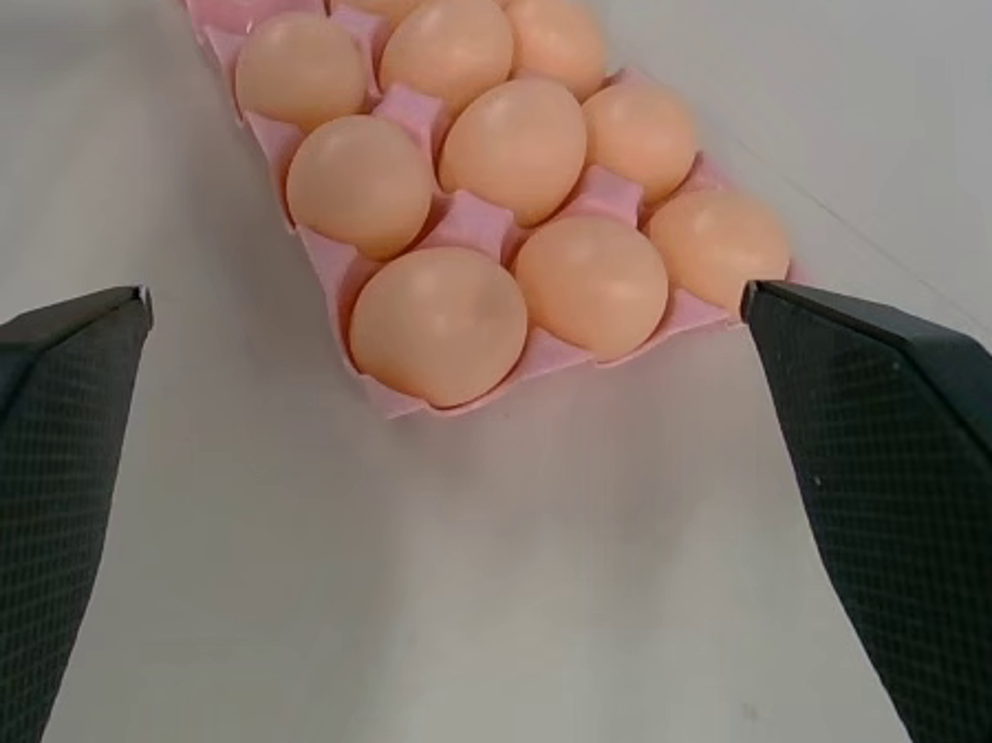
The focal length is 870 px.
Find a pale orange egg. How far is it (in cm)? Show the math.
Pixel: (437, 327)
Edges: (363, 291), (518, 354)
Apparent size = √((518 - 363)² + (354 - 291)²) = 167 px
Actual size ≈ 4.0 cm
Depth = focal length · actual size / apparent size = 870 · 4.0 / 167 = 20.8 cm
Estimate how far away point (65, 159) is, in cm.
28.3
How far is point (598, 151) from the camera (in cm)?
25.8
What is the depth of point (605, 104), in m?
0.265
